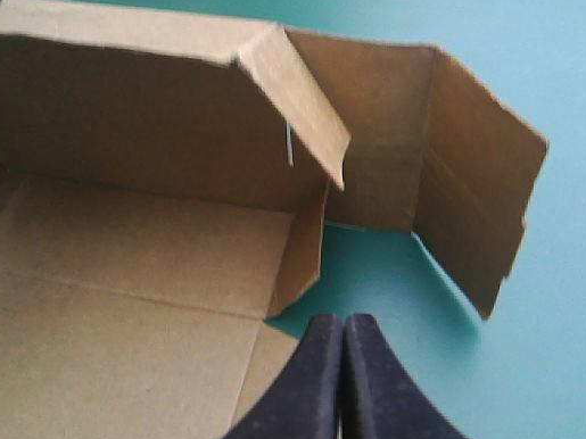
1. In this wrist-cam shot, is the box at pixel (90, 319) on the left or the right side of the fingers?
left
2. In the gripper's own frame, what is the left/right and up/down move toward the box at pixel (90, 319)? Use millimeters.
left: 181, down: 149
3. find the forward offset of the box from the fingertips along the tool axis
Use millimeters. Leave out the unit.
253
